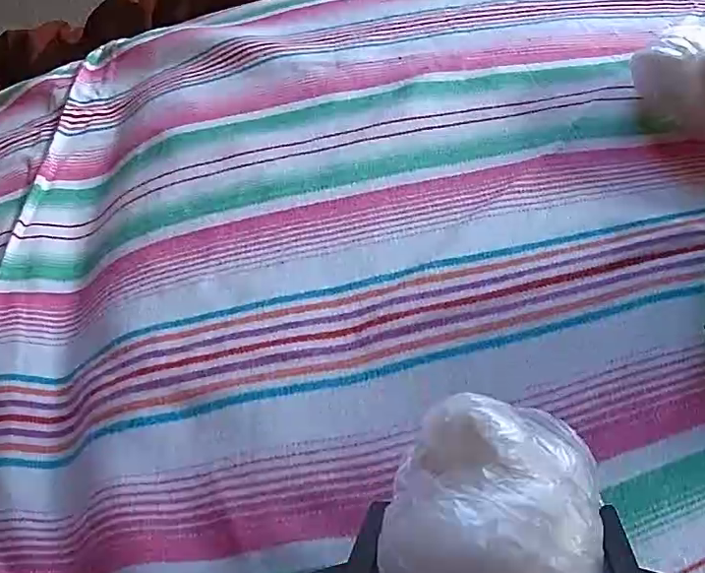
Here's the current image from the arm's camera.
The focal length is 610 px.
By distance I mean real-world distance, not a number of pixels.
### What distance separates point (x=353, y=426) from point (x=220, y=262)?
74 mm

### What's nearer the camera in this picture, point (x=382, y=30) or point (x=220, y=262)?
Point (x=220, y=262)

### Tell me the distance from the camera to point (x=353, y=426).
140 mm

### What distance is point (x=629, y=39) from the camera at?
256 mm

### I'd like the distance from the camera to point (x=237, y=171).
217 mm

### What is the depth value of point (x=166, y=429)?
149 mm

